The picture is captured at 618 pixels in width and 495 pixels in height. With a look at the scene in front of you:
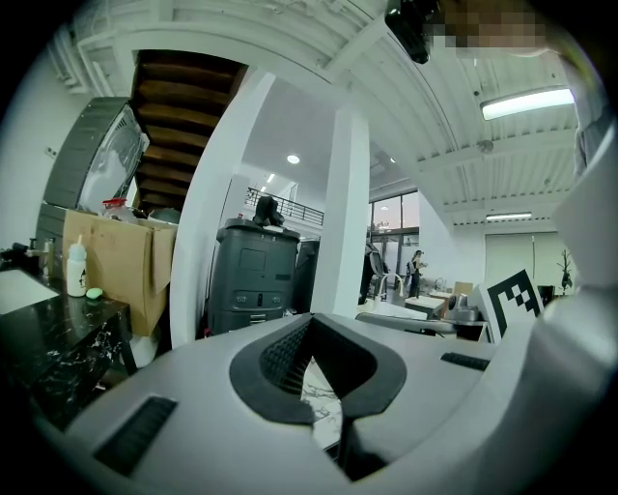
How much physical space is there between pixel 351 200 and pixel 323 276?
521mm

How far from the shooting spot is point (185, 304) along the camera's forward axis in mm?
583

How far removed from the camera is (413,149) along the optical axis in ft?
5.388

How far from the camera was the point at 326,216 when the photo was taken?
40.20 inches

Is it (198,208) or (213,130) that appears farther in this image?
(213,130)

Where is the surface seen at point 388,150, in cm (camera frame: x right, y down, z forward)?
(103.0, -125.1, 157.7)

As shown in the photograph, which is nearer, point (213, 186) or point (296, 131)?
point (213, 186)

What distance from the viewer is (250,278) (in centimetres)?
85.0

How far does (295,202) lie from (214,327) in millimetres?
6824

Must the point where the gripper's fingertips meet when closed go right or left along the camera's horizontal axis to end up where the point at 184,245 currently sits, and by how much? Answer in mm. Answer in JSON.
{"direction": "left", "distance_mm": 632}

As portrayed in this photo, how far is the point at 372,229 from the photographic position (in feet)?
22.656

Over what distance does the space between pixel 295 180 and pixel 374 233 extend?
4.610 m

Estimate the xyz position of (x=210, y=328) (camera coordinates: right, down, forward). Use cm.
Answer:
(-63.6, 52.7, 74.7)

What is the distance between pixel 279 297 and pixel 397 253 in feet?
20.083

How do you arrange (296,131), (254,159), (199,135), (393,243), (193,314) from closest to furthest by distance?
(193,314) < (199,135) < (296,131) < (254,159) < (393,243)

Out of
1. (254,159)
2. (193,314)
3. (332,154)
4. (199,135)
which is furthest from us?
(254,159)

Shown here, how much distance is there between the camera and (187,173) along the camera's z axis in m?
1.494

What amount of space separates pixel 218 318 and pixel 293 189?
7012mm

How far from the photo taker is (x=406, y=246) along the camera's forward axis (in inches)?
213.66

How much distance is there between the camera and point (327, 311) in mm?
829

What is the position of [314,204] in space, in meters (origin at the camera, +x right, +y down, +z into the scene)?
(0.221, -2.171, 7.519)

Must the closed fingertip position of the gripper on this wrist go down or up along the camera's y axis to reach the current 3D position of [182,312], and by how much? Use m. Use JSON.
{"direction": "down", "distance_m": 0.292}

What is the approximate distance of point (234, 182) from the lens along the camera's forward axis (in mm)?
1874

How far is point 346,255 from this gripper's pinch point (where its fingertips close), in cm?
76.6

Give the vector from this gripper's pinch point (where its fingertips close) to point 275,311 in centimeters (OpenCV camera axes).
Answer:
(-24.4, 40.2, 82.4)

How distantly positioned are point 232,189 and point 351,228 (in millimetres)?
1814
